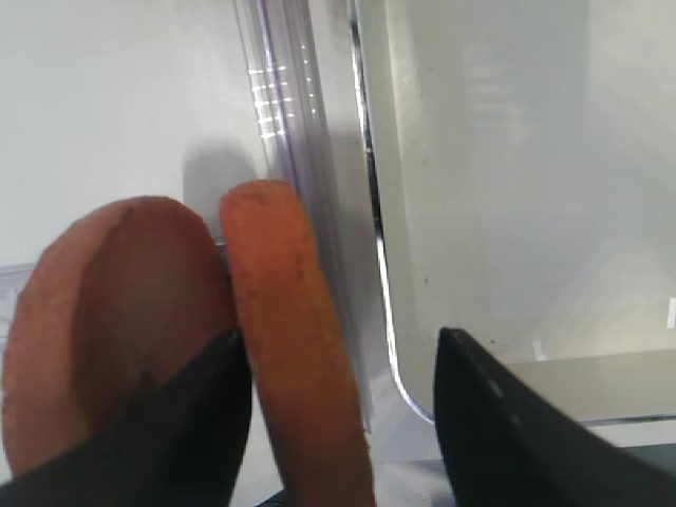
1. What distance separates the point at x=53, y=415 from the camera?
0.09 meters.
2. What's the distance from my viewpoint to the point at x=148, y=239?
0.13 meters.
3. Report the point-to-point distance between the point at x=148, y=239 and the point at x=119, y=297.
0.02 meters.
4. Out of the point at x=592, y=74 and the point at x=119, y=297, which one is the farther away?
The point at x=592, y=74.
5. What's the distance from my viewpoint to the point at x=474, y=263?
0.18 meters.
